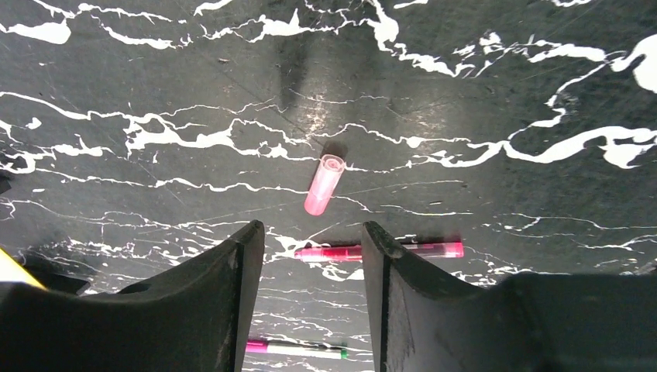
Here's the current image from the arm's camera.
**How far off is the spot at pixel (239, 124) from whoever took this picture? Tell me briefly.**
Around 0.165 metres.

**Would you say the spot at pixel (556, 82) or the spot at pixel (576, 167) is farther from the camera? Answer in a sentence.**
That's the spot at pixel (576, 167).

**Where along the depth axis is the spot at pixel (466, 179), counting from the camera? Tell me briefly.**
0.178 metres.

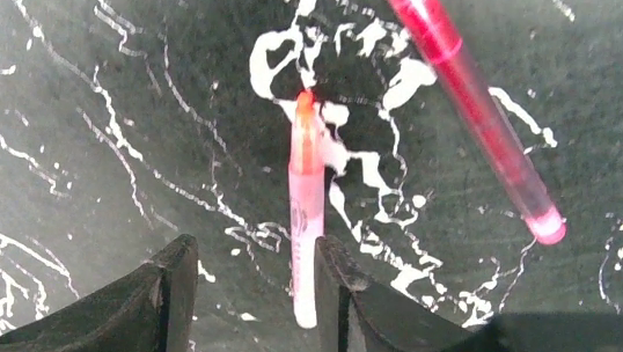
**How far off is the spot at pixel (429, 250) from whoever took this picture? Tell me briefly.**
Around 0.183 metres.

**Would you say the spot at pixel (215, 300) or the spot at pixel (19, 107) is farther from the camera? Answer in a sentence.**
That's the spot at pixel (215, 300).

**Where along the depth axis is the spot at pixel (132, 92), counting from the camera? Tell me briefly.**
0.150 metres.

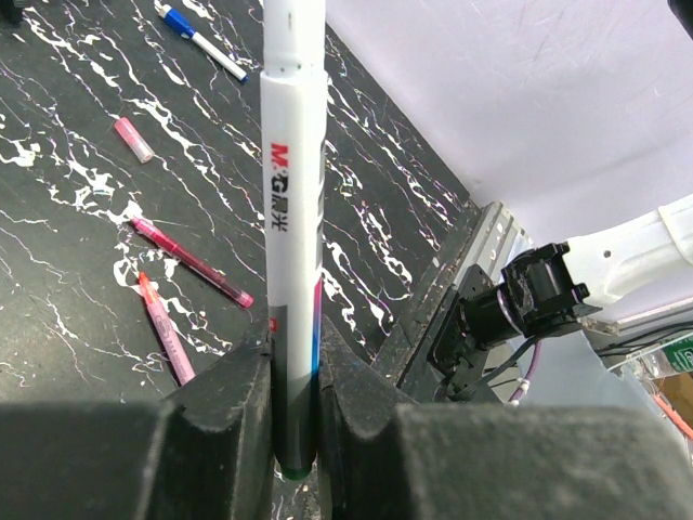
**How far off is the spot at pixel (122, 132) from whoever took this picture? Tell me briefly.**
Around 0.375 metres.

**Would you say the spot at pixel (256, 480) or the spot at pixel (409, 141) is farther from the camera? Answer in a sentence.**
That's the spot at pixel (409, 141).

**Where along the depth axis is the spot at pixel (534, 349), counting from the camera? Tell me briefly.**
0.624 metres.

